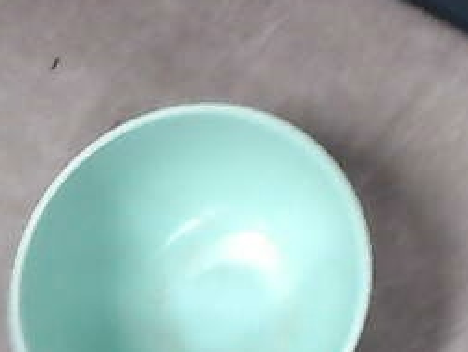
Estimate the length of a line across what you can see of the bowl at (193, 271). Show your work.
Actual span ≈ 12.2 cm
Edge pixels: (10, 317), (370, 255)
Span in pixels = √((370 - 10)² + (317 - 255)²) = 365 px
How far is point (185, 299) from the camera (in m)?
0.321
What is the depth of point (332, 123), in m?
0.326
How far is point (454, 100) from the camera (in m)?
0.314
